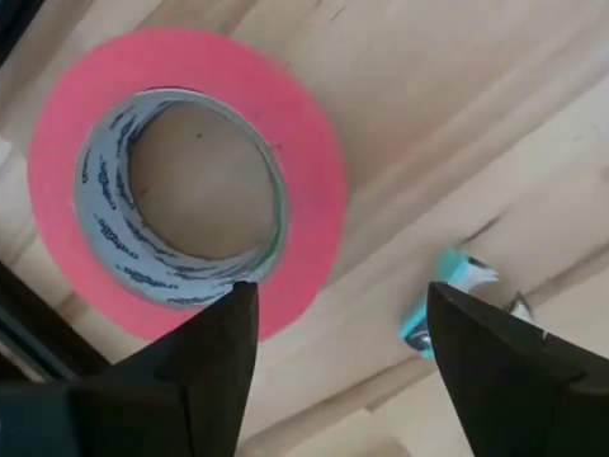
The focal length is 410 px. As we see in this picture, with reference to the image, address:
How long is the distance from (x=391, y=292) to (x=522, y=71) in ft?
0.36

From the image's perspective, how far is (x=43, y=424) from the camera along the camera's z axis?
0.116 ft

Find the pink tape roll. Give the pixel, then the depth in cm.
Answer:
(185, 184), 19.8 cm

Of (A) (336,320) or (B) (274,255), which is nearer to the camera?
(B) (274,255)

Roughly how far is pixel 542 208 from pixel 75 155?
0.618 feet

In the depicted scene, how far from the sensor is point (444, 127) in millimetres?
172

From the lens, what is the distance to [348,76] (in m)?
0.17

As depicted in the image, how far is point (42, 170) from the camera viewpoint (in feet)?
0.50

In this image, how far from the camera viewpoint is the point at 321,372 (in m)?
0.22

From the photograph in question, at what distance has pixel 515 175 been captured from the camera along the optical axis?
0.570 ft

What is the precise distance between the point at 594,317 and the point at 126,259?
0.694ft

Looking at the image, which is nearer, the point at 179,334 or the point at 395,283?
the point at 179,334

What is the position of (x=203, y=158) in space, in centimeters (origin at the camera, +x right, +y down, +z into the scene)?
(-4.7, -3.3, 19.3)

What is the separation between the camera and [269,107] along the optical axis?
131 millimetres

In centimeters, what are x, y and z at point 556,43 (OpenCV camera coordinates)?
(9.7, -7.1, 15.7)

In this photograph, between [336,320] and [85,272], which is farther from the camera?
[336,320]

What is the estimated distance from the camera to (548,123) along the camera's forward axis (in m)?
0.17

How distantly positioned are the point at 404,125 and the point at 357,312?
9.3 centimetres
